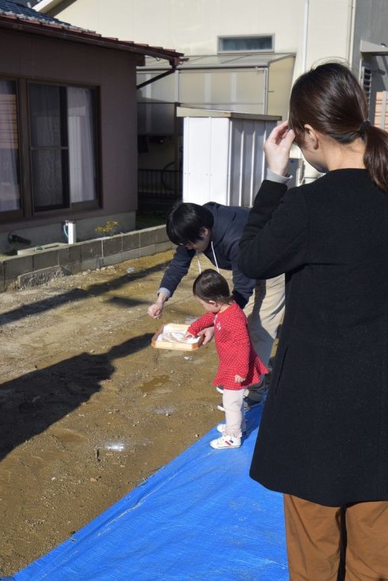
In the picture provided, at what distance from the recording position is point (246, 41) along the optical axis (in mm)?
13807

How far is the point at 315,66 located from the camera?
177cm

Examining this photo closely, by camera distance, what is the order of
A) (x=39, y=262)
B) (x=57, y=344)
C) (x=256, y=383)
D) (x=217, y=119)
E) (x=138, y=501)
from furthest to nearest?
1. (x=217, y=119)
2. (x=39, y=262)
3. (x=57, y=344)
4. (x=256, y=383)
5. (x=138, y=501)

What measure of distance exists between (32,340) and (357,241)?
4820 mm

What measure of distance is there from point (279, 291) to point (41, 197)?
5499mm

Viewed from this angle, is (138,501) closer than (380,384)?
No

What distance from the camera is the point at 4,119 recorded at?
27.1 ft

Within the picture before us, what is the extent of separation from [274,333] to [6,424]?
1882 mm

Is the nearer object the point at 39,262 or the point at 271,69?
the point at 39,262

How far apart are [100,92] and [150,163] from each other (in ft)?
14.1

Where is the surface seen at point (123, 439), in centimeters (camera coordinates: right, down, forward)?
(-44, 95, 416)

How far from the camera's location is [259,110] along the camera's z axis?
41.1 feet

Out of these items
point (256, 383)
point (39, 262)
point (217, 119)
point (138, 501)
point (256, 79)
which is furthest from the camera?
point (256, 79)

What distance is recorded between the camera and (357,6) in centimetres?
1285

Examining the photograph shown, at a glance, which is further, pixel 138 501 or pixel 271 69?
pixel 271 69

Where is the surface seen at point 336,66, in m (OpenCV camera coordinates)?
(0.37, -0.57, 1.68)

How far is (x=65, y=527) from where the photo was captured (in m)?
3.26

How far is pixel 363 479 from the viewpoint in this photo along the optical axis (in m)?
1.67

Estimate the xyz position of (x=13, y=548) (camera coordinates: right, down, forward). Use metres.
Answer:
(-0.85, 1.21, 3.09)

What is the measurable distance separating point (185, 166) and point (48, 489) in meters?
7.13

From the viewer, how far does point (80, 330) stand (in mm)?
6326

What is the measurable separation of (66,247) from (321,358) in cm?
680

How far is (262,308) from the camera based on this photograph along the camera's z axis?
4367mm
